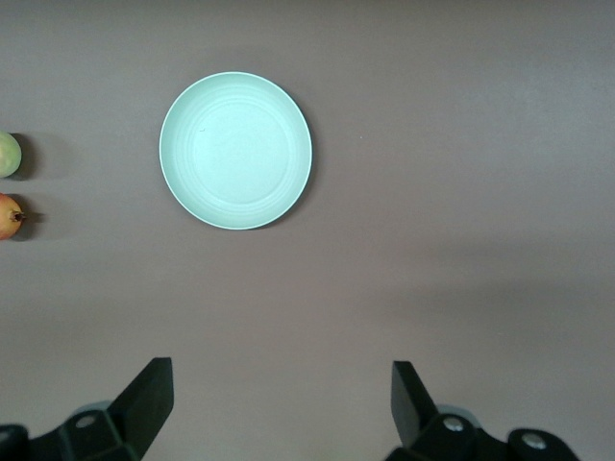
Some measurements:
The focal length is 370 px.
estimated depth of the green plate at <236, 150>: 56.6 centimetres
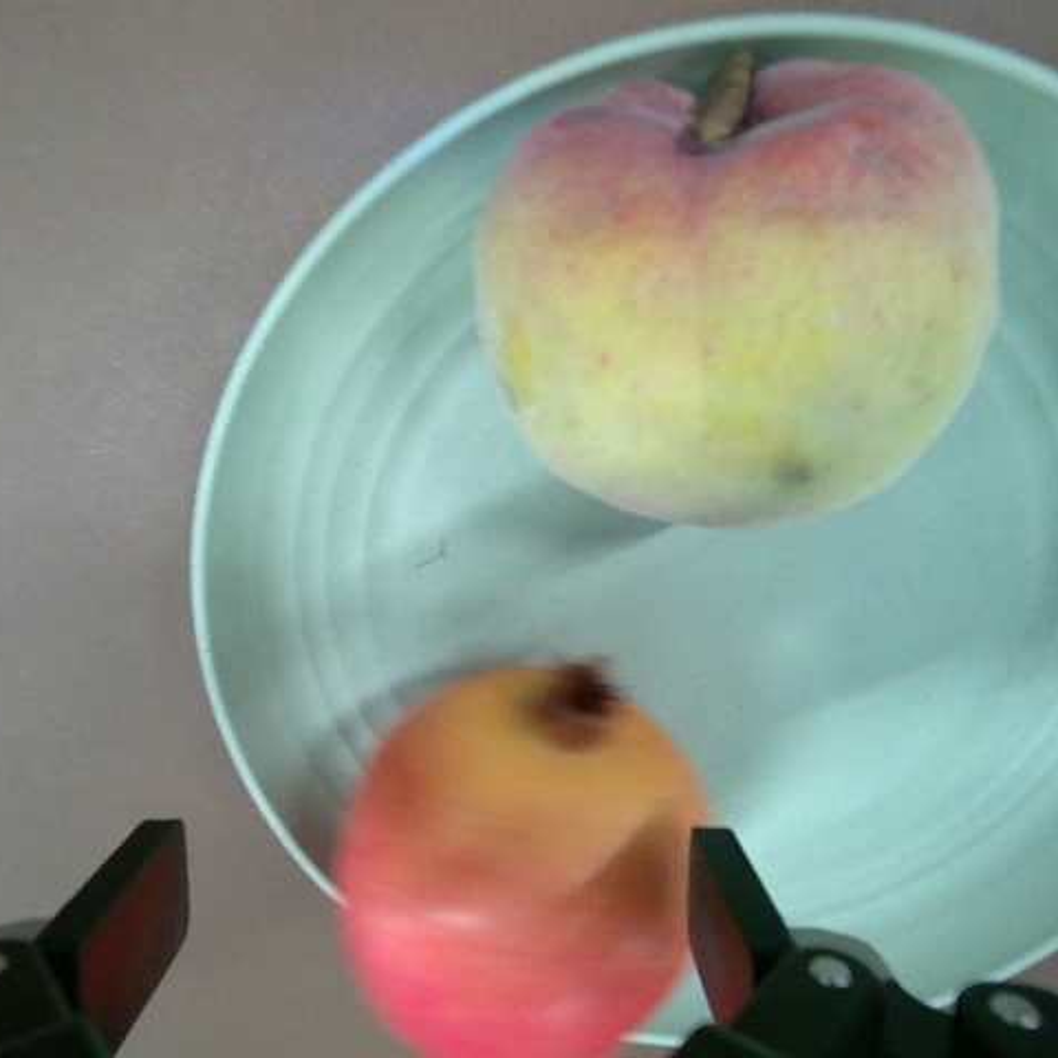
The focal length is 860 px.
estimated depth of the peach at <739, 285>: 11.7 centimetres
